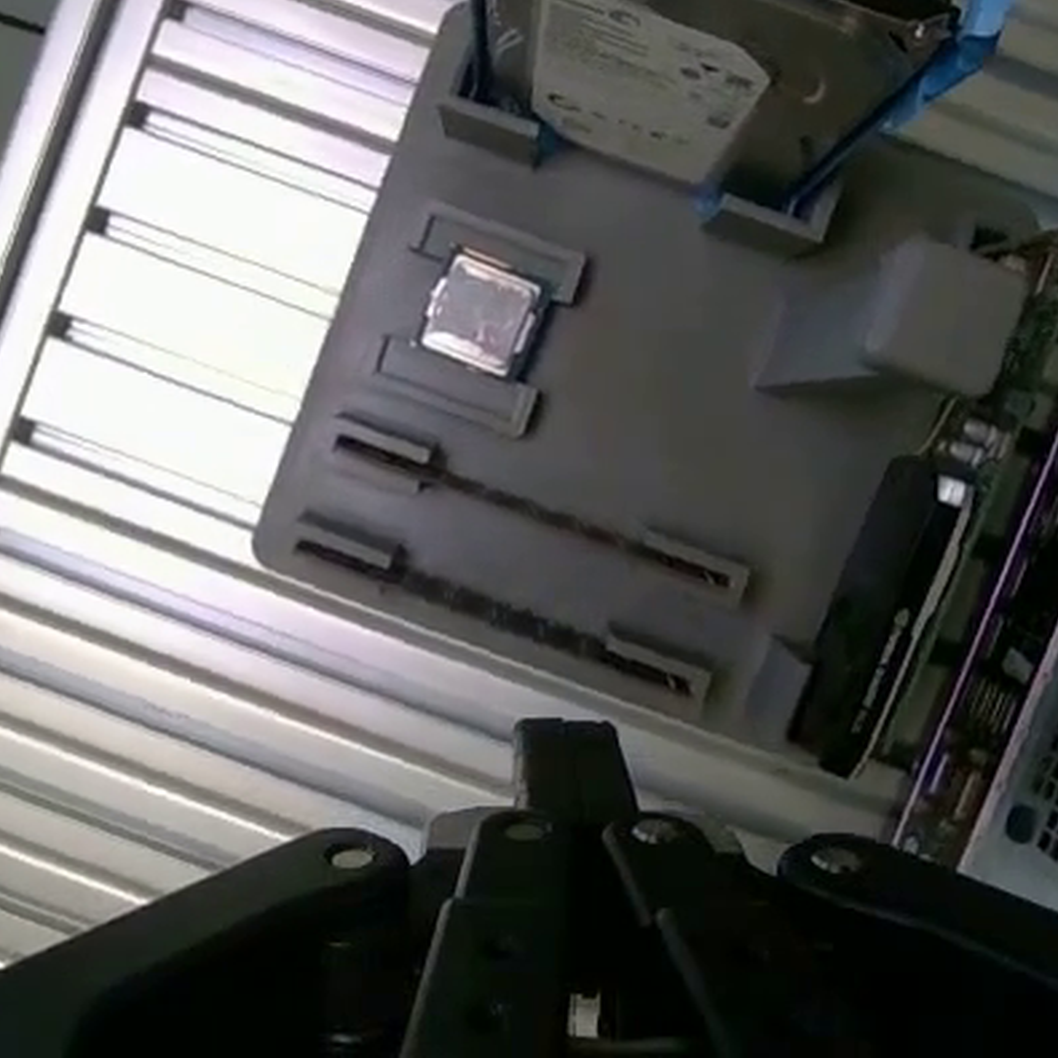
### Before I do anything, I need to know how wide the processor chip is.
0.035 m

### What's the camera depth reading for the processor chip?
0.348 m

